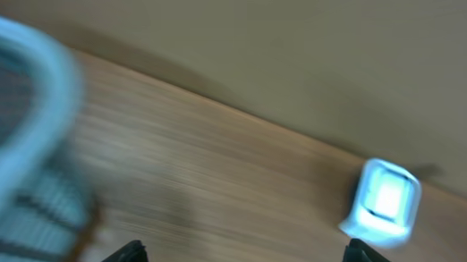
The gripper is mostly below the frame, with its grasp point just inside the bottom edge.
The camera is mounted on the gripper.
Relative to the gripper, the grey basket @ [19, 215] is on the left.
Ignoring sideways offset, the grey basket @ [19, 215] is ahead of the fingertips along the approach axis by 4.3 inches.
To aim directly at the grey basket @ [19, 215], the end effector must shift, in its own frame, down.
